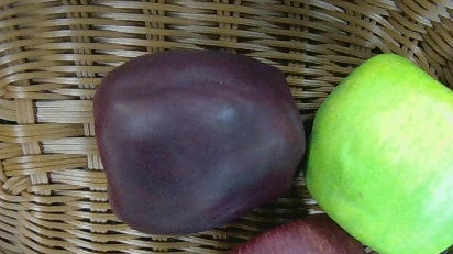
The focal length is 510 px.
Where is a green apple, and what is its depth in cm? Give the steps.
Location: (409, 162)
Endpoints: (351, 233), (451, 91)
Apparent size = sqrt((451 - 351)^2 + (233 - 91)^2) = 174 px
True size ≈ 6.8 cm
Depth = focal length * true size / apparent size = 510 * 6.8 / 174 = 19.9 cm
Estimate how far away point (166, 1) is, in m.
0.244
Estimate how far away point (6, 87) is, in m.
0.246
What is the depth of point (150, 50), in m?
0.245
